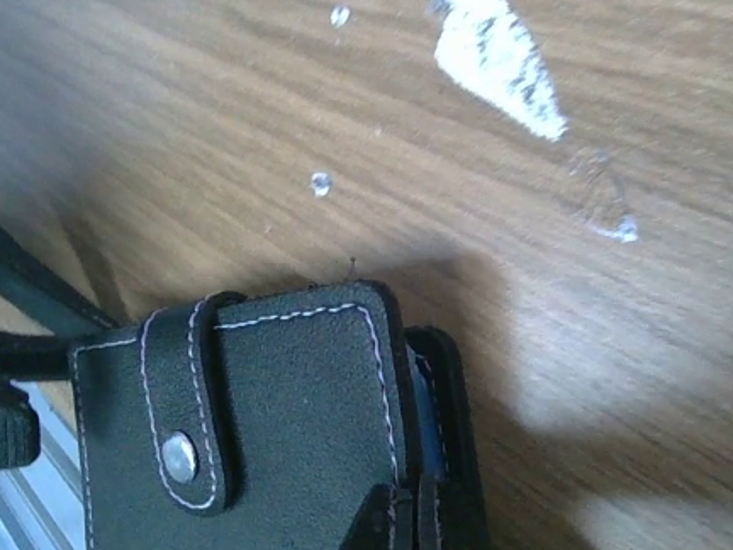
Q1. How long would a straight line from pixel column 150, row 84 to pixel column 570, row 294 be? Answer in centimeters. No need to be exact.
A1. About 11 centimeters, straight-line.

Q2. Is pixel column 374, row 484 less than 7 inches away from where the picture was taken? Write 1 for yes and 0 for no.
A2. 1

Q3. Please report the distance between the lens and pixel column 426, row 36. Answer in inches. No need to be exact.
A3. Somewhere near 4 inches.

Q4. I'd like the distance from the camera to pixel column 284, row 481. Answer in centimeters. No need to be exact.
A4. Estimated at 11 centimeters.

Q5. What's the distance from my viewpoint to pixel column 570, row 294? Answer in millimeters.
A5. Somewhere near 88 millimeters.

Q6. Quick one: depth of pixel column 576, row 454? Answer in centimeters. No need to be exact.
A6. It's 9 centimeters away.

